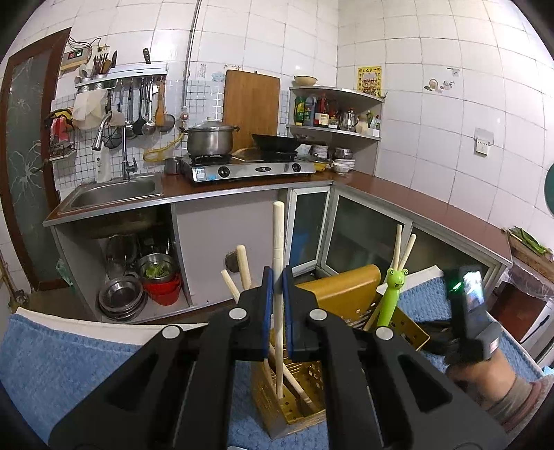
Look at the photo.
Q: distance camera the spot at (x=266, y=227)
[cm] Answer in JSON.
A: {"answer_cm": 119.0}
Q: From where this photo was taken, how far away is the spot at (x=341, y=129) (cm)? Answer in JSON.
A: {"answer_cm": 143.8}
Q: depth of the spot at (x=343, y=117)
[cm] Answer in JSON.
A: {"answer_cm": 140.9}
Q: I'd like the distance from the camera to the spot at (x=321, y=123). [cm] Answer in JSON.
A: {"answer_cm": 144.6}
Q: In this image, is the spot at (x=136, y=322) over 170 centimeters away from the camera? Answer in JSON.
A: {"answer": false}
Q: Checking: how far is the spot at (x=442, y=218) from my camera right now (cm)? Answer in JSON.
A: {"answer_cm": 81.4}
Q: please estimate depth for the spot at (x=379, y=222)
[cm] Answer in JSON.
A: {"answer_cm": 102.9}
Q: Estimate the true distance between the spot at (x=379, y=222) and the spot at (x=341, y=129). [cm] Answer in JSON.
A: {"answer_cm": 80.1}
